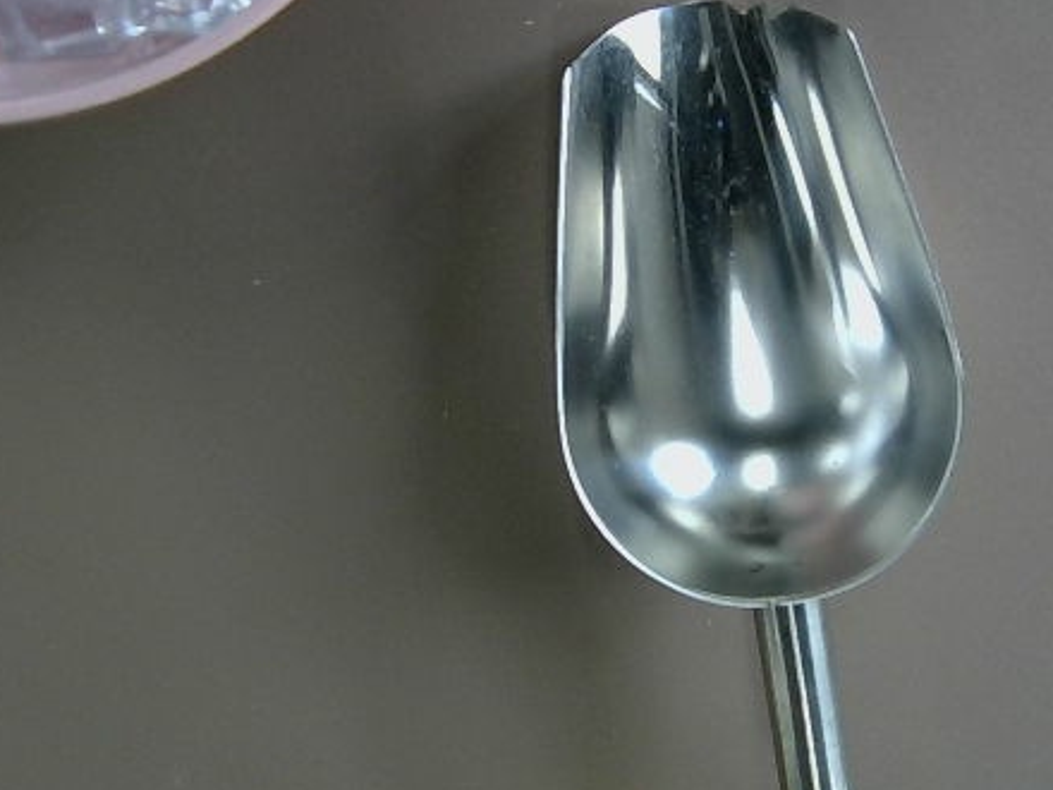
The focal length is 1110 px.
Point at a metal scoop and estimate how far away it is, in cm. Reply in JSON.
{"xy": [759, 355], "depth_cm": 28.0}
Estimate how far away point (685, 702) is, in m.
0.334
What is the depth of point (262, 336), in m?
0.297
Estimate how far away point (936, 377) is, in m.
0.269
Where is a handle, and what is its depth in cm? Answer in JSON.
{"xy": [790, 630], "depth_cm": 27.5}
